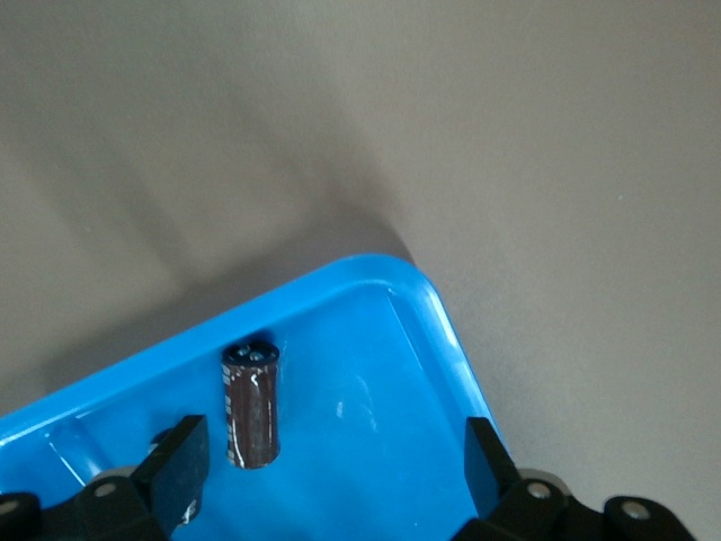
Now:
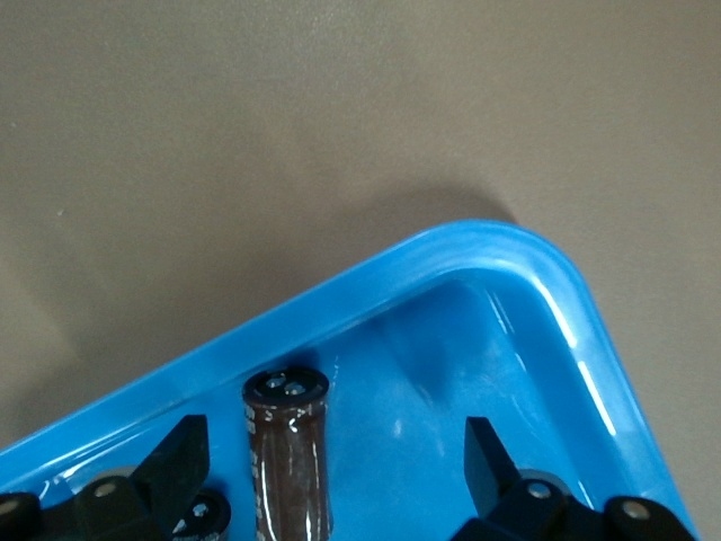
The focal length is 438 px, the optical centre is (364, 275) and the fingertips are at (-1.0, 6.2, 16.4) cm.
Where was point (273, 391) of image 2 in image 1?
[241, 357]
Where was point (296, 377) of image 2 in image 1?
[257, 348]
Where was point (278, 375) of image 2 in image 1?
[245, 347]
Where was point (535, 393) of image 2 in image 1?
[420, 366]
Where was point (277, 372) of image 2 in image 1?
[244, 345]
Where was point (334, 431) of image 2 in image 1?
[282, 385]
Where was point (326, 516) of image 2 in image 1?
[275, 442]
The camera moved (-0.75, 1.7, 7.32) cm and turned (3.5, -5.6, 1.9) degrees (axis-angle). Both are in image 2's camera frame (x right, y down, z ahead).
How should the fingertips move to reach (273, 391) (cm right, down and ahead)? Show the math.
Match in image 1: (241, 357)
Lens distortion: small
With the camera's turn undone = (241, 357) rotated by (-3.5, 5.6, -1.9) degrees = (288, 386)
Parallax in x = 288 - 273 = 15 px
Pixels from centre = 288 - 364 = -76 px
Depth = (focal length · move right - pixels from centre · move ahead) / parallax = (438 · (-0.75) - (-76) · 7.32) / 15 = (-328.5 - (-556.32)) / 15 = 227.82 / 15 = 15.2 cm
Right of the camera = (x - centre x) · depth / focal length = (273 - 364) · 15.2 / 438 = -3.2 cm
Down from the camera = (y - centre y) · depth / focal length = (391 - 275) · 15.2 / 438 = 4.0 cm
From the fingertips = (right, down, depth) - fingertips = (-3.2, 4.0, 15.2) - (-1.0, 6.2, 16.4) = (-2.2, -2.2, -1.2) cm
Between the fingers? no
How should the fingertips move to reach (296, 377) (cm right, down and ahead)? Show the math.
Match in image 1: (257, 348)
Lens distortion: small
With the camera's turn undone = (257, 348) rotated by (-3.5, 5.6, -1.9) degrees = (303, 377)
Parallax in x = 303 - 296 = 7 px, too small to triangulate
Depth by eye ≈ 15.4 cm
Right of the camera = (x - centre x) · depth / focal length = (296 - 364) · 15.4 / 438 = -2.4 cm
Down from the camera = (y - centre y) · depth / focal length = (377 - 275) · 15.4 / 438 = 3.6 cm
From the fingertips = (right, down, depth) - fingertips = (-2.4, 3.6, 15.4) - (-1.0, 6.2, 16.4) = (-1.4, -2.6, -1.0) cm
Between the fingers? no
